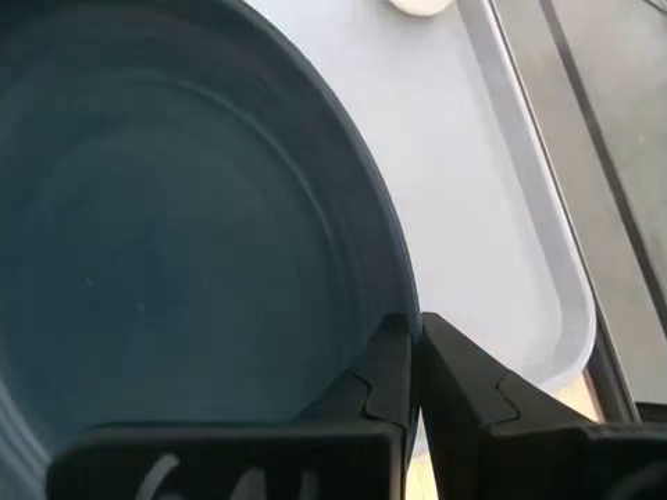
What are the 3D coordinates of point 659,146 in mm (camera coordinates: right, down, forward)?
(1476, -470, 1927)

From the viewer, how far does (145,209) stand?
13.5 cm

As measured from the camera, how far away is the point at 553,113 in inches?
68.44

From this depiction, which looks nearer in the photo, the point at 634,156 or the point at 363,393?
the point at 363,393

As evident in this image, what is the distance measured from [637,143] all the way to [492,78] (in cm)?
189.1

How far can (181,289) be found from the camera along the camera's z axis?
13.5 centimetres

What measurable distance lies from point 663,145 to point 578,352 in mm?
2114

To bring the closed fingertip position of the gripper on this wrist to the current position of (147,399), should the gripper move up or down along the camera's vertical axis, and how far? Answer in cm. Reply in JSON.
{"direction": "down", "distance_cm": 2.6}

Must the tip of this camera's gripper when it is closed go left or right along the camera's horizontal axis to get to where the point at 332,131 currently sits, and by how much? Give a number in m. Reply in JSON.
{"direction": "left", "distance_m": 0.019}

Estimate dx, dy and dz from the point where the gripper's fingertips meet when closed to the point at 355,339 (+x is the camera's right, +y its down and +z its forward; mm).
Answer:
(-13, 5, 10)

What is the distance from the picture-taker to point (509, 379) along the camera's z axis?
0.226 ft

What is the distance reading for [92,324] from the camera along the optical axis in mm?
140

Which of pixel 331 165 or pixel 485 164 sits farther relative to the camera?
pixel 485 164

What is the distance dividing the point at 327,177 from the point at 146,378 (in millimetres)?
82

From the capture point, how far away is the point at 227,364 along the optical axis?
133 millimetres

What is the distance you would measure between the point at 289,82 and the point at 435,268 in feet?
0.914

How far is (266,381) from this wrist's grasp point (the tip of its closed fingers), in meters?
0.047

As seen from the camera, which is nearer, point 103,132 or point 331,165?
point 331,165

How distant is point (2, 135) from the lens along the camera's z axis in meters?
0.138

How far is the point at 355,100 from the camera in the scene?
37.9 centimetres

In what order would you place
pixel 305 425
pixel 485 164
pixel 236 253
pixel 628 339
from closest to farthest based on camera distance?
pixel 305 425 < pixel 236 253 < pixel 485 164 < pixel 628 339

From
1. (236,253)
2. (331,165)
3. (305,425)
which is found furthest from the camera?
(236,253)

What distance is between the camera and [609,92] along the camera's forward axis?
1.901m

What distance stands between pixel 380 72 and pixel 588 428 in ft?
1.308

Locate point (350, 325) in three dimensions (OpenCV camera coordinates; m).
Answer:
(0.005, 0.020, 0.118)

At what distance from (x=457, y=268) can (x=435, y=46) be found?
21.6 cm

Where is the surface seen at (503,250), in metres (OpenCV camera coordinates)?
(0.152, 0.001, 0.392)
